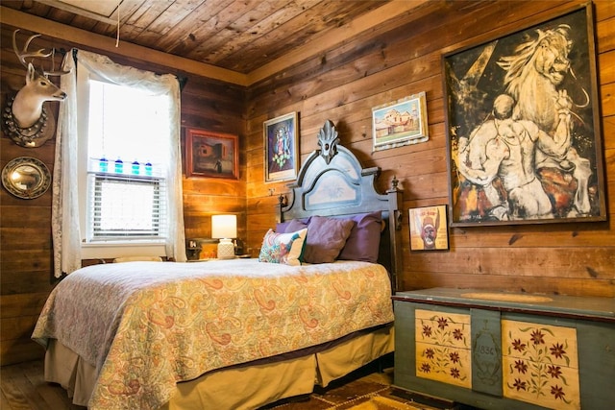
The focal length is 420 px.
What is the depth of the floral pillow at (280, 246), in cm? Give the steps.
Endpoints: (261, 246), (304, 246)
Real span ≈ 30.8 cm
Apparent span = 304 - 261 = 43 px
Distance from the camera = focal length * real span / apparent span = 420 * 30.8 / 43 = 300.8 cm
